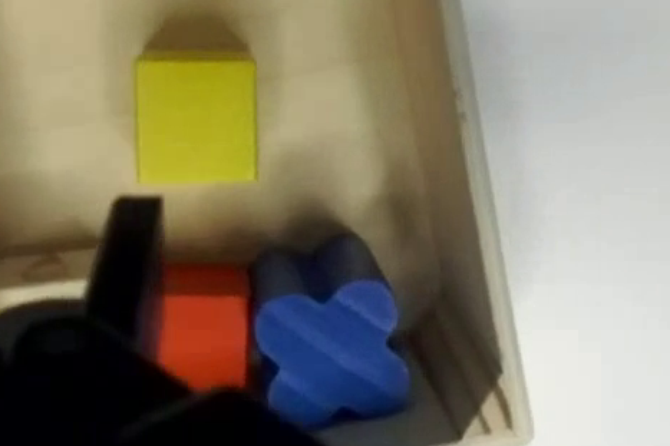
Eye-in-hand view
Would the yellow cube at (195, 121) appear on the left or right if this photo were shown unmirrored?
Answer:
left
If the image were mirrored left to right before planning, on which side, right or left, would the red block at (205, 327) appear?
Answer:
right
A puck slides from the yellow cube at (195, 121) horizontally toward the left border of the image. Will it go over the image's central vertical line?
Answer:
no
